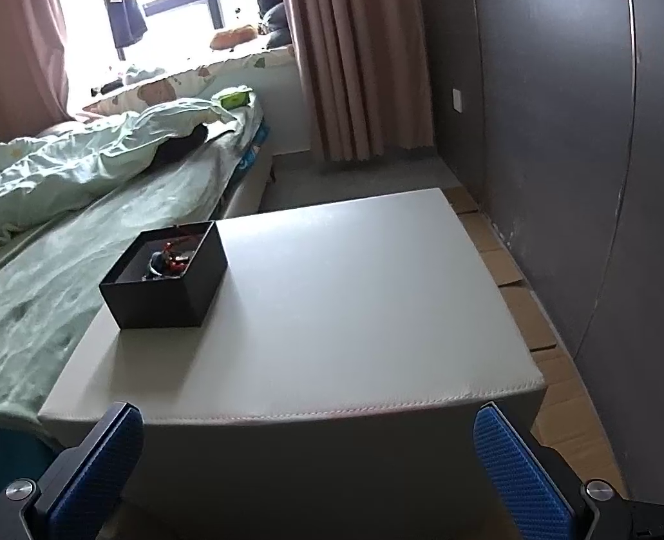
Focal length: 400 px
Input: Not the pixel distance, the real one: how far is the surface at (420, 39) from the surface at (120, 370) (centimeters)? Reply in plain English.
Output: That's roughly 178.6 cm.
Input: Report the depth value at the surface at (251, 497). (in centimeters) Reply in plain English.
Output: 32.0 cm from the camera.
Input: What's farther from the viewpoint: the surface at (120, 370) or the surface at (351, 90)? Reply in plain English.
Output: The more distant is the surface at (351, 90).
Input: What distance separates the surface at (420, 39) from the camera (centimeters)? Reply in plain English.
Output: It's 155.8 cm away.
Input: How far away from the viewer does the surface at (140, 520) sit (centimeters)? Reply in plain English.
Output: Maybe 38.5 cm.
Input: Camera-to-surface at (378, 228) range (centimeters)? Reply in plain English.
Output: About 47.4 cm from the camera.
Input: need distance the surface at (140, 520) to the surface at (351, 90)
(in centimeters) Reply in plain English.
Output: 170.9 cm
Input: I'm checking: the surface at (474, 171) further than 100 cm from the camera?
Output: yes
